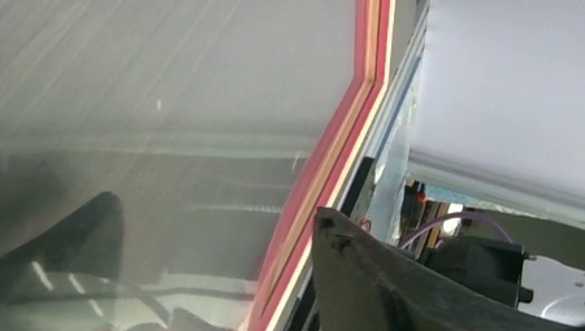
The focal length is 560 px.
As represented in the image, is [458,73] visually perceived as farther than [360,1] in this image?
Yes

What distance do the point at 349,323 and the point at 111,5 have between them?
95 millimetres

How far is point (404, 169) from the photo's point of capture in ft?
2.71

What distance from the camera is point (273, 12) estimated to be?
23.7 centimetres

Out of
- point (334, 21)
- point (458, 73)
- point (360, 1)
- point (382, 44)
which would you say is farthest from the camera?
point (458, 73)

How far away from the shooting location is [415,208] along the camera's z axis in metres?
0.90

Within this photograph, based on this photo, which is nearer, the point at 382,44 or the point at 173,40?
the point at 173,40

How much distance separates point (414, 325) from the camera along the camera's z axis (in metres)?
0.07

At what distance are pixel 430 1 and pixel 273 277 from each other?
424 millimetres

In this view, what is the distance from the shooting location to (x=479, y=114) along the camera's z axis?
2.447ft

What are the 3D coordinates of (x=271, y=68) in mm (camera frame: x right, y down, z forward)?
(-10, -44, 252)

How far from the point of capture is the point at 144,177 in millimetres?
177

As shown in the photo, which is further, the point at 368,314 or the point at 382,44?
the point at 382,44

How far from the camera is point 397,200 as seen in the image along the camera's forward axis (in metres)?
0.83

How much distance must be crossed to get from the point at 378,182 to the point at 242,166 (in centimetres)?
38.3

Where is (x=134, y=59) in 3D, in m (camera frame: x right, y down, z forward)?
(-0.044, -0.030, 0.153)

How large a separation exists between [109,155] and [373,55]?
10.93 inches

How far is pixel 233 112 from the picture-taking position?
0.23 meters

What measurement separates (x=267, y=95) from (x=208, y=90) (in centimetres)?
5.8

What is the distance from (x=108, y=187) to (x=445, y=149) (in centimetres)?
71.2

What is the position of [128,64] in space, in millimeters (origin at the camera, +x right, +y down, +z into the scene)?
(-46, -28, 150)

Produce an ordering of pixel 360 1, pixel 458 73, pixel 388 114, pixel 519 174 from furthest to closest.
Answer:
pixel 519 174 > pixel 458 73 > pixel 388 114 > pixel 360 1

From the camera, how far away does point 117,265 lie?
0.575ft
